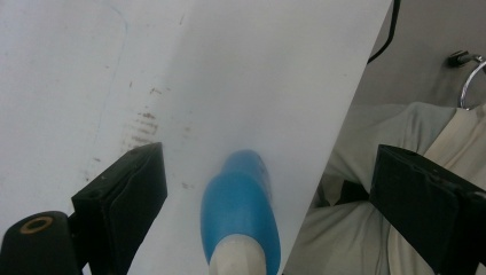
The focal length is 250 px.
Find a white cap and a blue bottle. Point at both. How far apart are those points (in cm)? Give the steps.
White cap: pixel (238, 254), depth ~ 13.9 cm
Blue bottle: pixel (238, 226), depth ~ 15.9 cm
Difference in the image plane ~ 0.9 cm
Depth difference = 15.9 - 13.9 = 2.0 cm
Total distance = sqrt(difference in the image plane**2 + depth difference**2) = sqrt(0.9**2 + 2.0**2) = 2.2 cm
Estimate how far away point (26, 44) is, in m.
0.329
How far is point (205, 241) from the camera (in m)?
0.170
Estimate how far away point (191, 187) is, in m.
0.331
